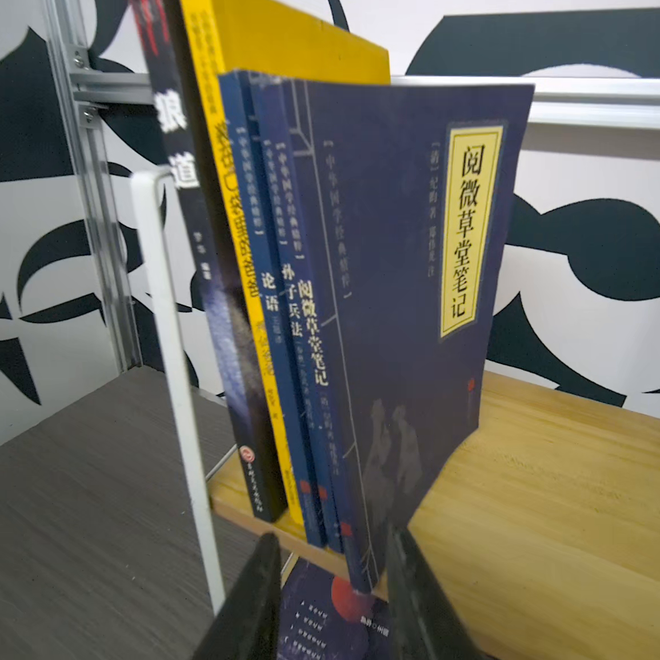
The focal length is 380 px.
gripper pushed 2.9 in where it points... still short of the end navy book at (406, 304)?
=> yep
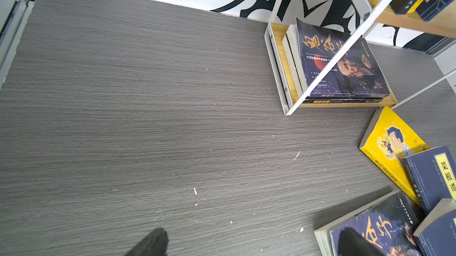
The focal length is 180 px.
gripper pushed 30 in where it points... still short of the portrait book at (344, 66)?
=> nope
